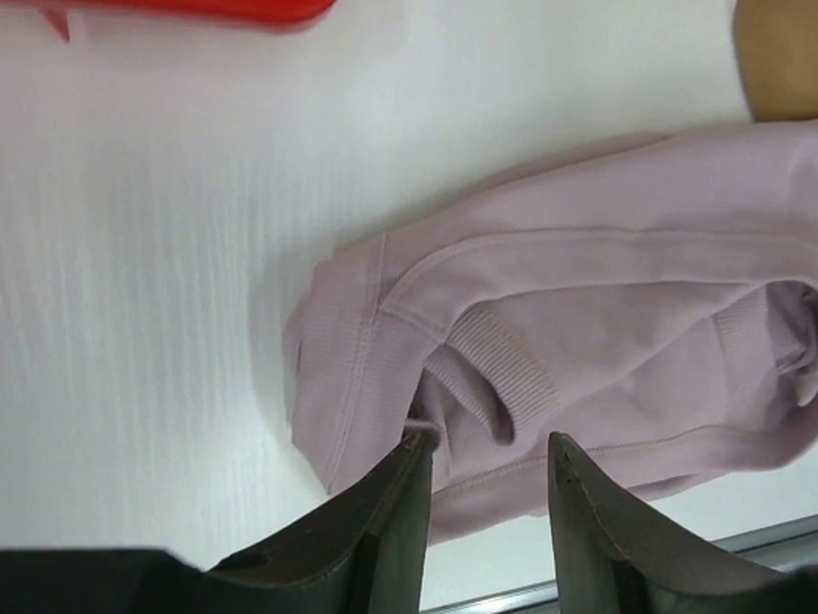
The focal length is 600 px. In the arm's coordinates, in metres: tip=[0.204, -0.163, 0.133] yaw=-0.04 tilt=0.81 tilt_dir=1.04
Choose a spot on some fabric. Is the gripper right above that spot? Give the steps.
Fabric: at (671, 303)
Spot straight below the gripper: (401, 392)
Error right in the picture ≈ 0.129 m
Error up in the picture ≈ 0.025 m
Picture right, in the arm's axes = (cos(yaw), sin(yaw)) = (cos(-0.04), sin(-0.04)) = (0.999, -0.040)
Picture up, in the arm's axes = (-sin(yaw), cos(yaw)) = (0.040, 0.999)
Move = error right * picture right + error up * picture up = 0.129 * (0.999, -0.040) + 0.025 * (0.040, 0.999) = (0.130, 0.020) m
Goal = tip + move = (0.204, -0.163) + (0.130, 0.020) = (0.334, -0.143) m
Length of the move = sqrt(0.130^2 + 0.020^2) = 0.132 m
Lined up (within 0.02 m)? 0.132 >= 0.02, so no
